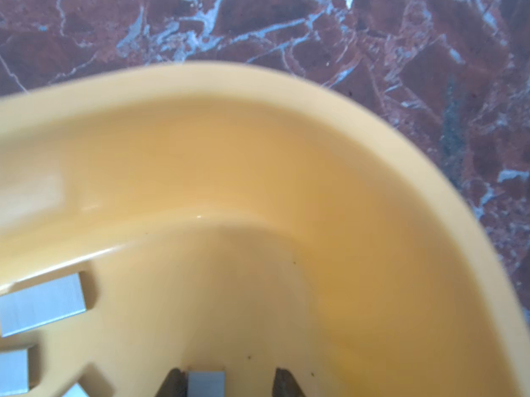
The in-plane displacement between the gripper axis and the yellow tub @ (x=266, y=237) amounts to 16 mm to the right and 35 mm up.
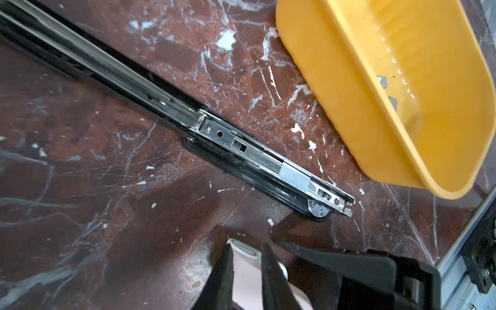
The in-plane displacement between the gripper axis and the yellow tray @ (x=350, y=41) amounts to 70 mm to the right and 98 mm up.
